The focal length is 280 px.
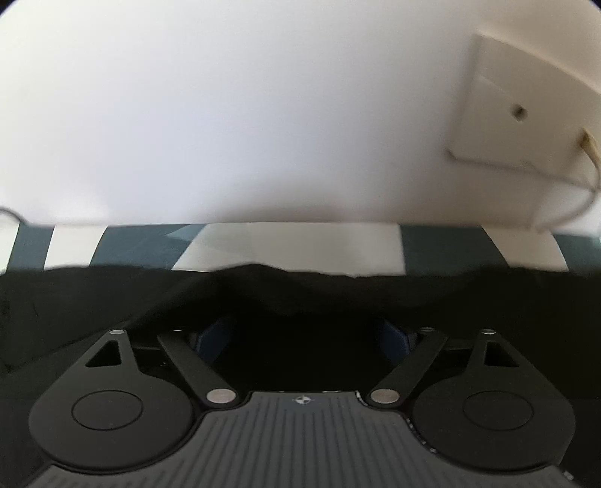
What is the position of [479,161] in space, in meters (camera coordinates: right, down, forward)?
(0.129, -0.064, 0.169)

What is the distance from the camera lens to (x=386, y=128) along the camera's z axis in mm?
161

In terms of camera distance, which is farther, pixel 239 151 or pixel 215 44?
pixel 239 151

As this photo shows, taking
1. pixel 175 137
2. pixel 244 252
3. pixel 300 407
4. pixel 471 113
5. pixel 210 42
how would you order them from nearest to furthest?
pixel 300 407, pixel 210 42, pixel 471 113, pixel 175 137, pixel 244 252

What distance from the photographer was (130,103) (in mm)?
143

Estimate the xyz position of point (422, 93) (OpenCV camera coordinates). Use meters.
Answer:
(0.070, -0.093, 0.138)

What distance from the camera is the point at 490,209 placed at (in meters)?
0.21

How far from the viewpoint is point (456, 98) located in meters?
0.14

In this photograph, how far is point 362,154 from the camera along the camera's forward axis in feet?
0.59

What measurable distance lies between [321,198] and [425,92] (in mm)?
110

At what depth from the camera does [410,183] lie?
195 millimetres

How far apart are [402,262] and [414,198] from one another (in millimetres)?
51

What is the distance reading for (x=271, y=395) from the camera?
6.1cm

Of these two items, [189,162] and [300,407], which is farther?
[189,162]

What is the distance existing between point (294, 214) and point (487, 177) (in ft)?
0.53

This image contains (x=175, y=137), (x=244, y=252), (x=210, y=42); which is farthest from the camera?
(x=244, y=252)

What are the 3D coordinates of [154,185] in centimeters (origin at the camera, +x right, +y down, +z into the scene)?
(-12.5, -5.3, 20.4)

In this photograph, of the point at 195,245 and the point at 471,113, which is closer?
the point at 471,113

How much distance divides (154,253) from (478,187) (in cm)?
27.8

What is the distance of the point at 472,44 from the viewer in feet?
0.34

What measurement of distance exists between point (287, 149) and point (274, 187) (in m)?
0.04

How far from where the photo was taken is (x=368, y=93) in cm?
14.3

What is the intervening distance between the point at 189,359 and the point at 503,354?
10.3cm
